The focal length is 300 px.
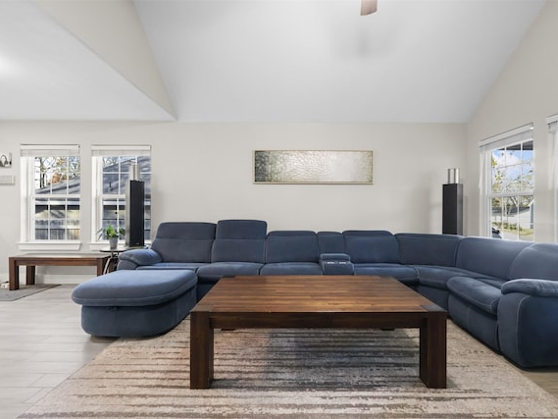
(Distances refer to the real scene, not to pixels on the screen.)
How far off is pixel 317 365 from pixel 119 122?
4.44m

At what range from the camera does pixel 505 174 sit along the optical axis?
12.7 feet

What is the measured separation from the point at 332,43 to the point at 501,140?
8.22ft

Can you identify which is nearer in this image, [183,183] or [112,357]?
[112,357]

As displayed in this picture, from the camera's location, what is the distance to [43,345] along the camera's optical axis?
2.57 meters

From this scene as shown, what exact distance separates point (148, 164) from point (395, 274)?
152 inches

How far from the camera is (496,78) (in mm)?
3867

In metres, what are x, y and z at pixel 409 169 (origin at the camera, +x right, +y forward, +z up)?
(1.98, 4.51, 0.61)

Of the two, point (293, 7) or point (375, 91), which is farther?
point (375, 91)

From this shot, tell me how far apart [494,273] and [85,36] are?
176 inches

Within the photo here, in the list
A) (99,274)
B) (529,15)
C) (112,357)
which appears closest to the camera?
(112,357)

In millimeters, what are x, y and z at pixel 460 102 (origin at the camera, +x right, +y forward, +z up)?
(2583, 4220, 1520)

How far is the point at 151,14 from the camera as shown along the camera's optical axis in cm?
341

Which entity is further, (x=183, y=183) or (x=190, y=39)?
(x=183, y=183)

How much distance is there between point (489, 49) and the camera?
11.7ft

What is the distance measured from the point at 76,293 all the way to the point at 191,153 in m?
2.54

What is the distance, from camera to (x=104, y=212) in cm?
483

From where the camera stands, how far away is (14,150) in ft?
15.6

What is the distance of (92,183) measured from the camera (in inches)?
187

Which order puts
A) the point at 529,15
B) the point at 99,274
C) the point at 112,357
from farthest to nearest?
the point at 99,274 > the point at 529,15 > the point at 112,357

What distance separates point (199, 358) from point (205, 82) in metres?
3.48

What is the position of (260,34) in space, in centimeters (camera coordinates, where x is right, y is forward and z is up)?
(-22, 357, 206)

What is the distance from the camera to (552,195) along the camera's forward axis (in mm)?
3060
